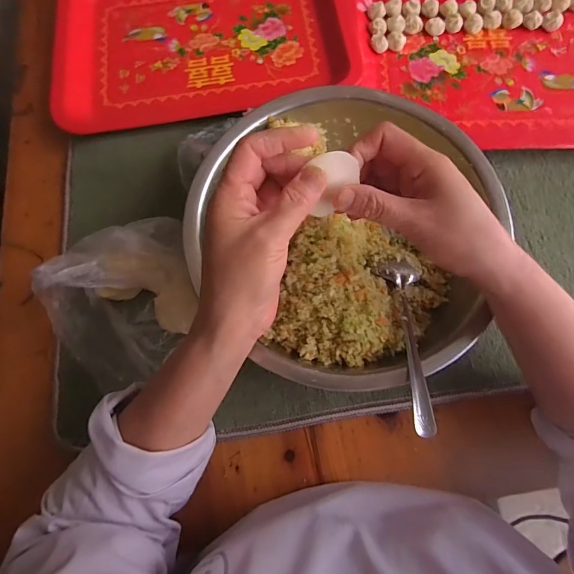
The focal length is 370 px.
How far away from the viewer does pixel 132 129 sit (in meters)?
0.436

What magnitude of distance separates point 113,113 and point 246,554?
463mm

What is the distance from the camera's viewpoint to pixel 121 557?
246 mm

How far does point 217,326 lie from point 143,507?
153mm

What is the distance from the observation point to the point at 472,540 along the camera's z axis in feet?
0.867

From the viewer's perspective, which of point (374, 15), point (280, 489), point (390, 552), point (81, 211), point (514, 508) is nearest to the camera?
point (390, 552)

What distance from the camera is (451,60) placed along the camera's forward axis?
44.7 cm

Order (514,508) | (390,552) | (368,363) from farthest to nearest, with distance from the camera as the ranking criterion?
(514,508) > (368,363) > (390,552)

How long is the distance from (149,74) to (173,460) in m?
0.446

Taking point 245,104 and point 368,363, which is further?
point 245,104

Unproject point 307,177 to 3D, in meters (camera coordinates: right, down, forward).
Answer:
(0.013, -0.070, 0.229)

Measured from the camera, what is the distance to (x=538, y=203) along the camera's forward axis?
0.397 m

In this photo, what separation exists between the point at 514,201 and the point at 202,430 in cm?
39.3

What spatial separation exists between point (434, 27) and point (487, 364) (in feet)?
1.384

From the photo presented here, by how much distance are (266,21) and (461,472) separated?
0.568 m

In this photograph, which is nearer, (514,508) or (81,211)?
(81,211)

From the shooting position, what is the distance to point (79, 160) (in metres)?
0.428

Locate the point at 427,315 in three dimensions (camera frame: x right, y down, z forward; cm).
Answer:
(12.9, 2.4, 34.1)

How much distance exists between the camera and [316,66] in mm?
449

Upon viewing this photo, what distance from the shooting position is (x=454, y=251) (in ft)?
0.759

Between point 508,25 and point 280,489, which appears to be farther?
point 508,25

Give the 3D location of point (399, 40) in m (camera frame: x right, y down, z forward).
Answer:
(0.144, -0.317, 0.446)

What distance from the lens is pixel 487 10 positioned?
45.5 centimetres
